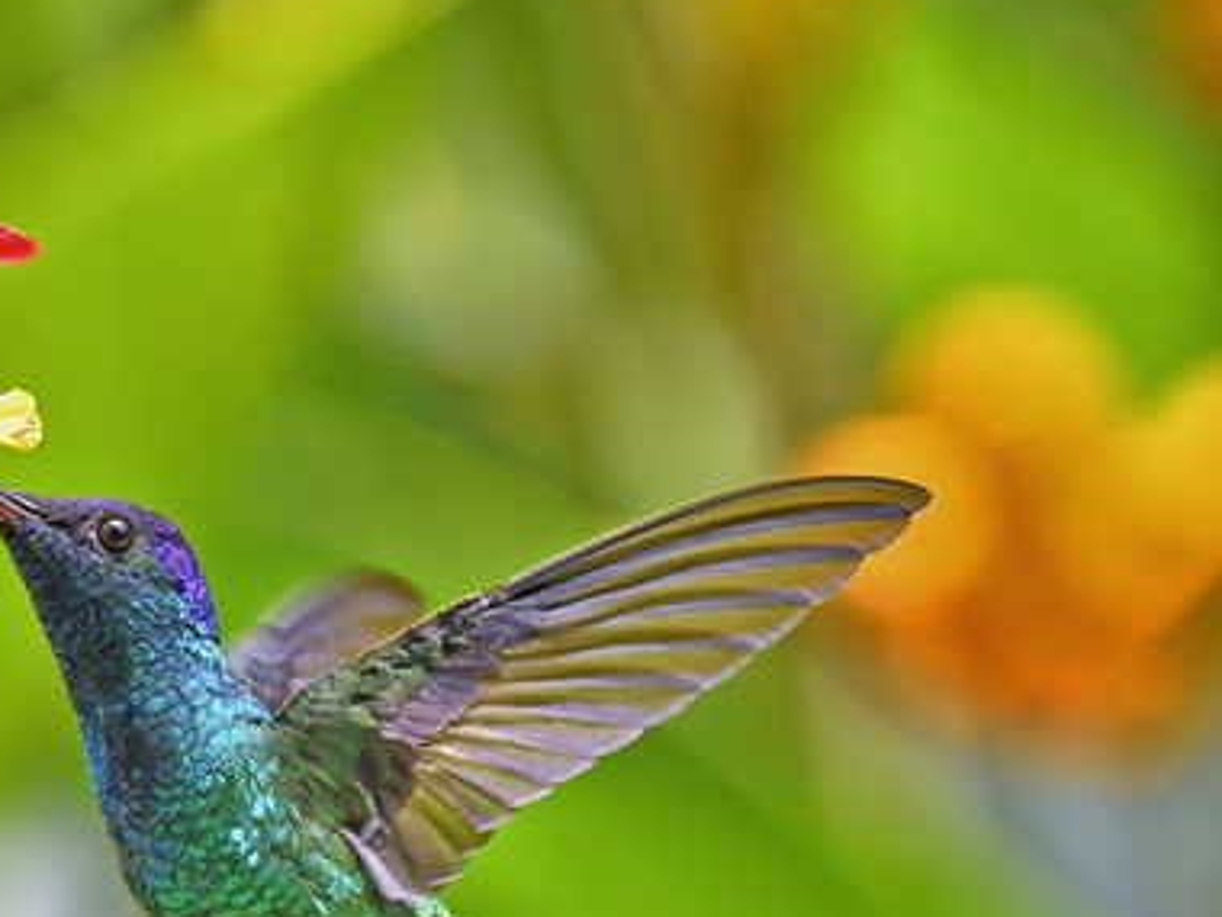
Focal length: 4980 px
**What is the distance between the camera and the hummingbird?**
0.467 meters

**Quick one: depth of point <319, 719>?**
0.471 meters

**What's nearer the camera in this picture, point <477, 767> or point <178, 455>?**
point <477, 767>

